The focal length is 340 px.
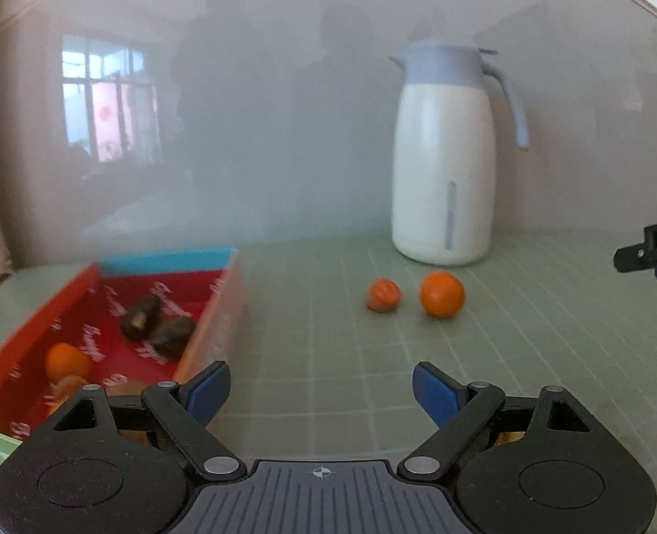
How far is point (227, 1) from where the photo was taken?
0.364m

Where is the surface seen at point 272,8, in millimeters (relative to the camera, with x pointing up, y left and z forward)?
(364, 75, 373)

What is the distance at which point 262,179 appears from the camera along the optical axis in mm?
473

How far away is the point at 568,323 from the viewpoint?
0.267 m

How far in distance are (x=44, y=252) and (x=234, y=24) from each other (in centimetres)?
53.9

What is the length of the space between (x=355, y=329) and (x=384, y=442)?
0.387 ft

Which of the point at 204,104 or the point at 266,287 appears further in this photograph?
the point at 204,104

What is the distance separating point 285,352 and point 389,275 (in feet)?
0.536

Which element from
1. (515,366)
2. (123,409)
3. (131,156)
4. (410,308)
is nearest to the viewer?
(123,409)

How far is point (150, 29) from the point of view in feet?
1.220

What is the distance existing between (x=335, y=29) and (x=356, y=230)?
299 mm

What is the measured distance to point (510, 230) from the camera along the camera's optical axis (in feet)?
1.641

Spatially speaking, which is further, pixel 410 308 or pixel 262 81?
pixel 262 81

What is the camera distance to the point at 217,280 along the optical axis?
319 mm

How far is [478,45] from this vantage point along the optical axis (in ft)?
1.284

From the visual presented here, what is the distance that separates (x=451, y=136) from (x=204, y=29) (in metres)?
0.372

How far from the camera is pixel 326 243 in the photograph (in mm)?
470

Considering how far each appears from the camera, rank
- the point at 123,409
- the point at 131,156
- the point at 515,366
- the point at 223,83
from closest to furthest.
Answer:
1. the point at 123,409
2. the point at 515,366
3. the point at 223,83
4. the point at 131,156

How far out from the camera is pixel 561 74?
0.397m

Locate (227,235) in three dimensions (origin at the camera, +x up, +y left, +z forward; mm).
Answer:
(49, 154, 503)

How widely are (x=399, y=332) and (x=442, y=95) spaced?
0.251m

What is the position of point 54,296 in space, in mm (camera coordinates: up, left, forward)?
(-23, 245, 233)

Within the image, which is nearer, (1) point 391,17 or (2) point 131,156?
(1) point 391,17
